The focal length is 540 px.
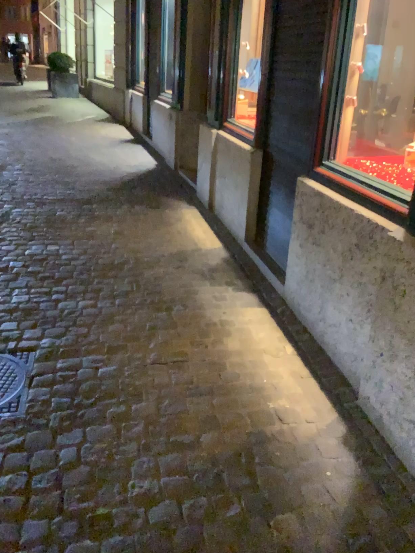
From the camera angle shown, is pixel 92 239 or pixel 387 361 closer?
pixel 387 361

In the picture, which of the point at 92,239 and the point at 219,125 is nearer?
the point at 92,239

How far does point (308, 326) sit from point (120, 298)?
43.3 inches

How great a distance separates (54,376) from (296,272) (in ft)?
4.70

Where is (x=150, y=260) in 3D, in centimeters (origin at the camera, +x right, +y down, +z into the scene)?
(-39, -11, 377)

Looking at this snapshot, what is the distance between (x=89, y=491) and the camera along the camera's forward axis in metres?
1.81

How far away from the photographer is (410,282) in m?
1.89

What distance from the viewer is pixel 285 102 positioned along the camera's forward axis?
3.43 meters

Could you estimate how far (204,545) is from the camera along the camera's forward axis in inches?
64.3

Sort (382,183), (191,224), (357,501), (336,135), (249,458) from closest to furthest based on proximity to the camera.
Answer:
(357,501) < (249,458) < (382,183) < (336,135) < (191,224)

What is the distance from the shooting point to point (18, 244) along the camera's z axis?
12.9 ft

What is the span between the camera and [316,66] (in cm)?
292

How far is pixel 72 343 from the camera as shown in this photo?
268cm

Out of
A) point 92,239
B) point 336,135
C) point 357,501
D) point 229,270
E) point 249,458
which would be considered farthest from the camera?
point 92,239

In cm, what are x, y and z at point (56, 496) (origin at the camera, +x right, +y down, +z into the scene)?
(-49, 71, 179)

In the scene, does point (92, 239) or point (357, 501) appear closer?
point (357, 501)

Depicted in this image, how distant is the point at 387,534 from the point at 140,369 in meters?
1.25

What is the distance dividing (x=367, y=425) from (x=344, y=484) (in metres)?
0.36

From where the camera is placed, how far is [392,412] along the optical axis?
6.69ft

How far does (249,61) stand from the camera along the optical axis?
433 cm

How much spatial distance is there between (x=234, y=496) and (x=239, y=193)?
2.75 m

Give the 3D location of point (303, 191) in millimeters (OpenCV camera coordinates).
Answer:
(524, -465, 2928)

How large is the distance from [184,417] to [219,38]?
3.58 meters
